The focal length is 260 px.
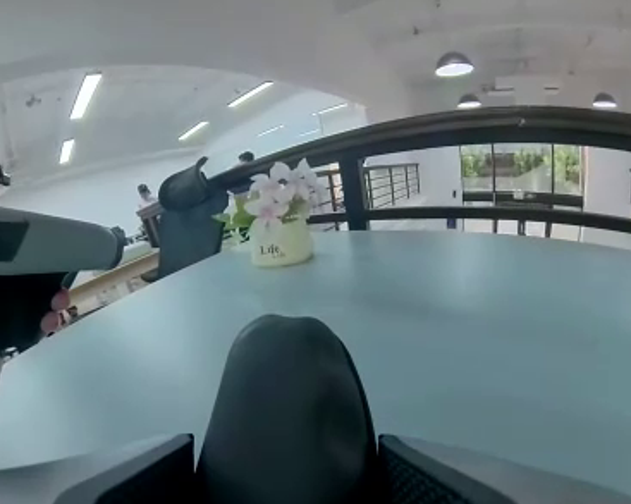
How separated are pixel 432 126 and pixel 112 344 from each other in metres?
0.769

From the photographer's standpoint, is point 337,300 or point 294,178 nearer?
point 337,300

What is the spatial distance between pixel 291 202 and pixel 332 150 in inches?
14.91

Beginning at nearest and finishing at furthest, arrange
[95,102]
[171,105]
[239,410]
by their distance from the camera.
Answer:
[239,410] → [95,102] → [171,105]

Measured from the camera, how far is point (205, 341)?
266 mm

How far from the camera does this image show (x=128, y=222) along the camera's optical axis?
17.391 ft

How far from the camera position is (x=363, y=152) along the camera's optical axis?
707mm

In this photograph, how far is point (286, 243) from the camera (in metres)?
0.475

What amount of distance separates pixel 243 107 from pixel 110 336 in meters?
5.754

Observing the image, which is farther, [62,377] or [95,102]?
[95,102]

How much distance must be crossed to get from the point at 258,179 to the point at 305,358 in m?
0.364

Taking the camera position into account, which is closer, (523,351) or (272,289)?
(523,351)

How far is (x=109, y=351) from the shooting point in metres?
0.271

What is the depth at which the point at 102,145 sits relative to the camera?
14.477 ft

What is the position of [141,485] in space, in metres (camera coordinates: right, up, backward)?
(-0.055, -0.072, -0.049)

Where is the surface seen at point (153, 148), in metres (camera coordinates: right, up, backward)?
(-3.566, 2.501, -5.251)

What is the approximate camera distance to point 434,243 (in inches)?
19.29

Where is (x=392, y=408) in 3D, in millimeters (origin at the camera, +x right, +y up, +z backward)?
(53, -100, -147)

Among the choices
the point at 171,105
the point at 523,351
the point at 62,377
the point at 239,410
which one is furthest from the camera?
the point at 171,105

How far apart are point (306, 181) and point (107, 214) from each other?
657.7 cm

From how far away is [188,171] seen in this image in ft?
3.111

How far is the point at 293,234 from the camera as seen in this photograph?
1.574 feet

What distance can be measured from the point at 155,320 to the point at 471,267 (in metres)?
0.484
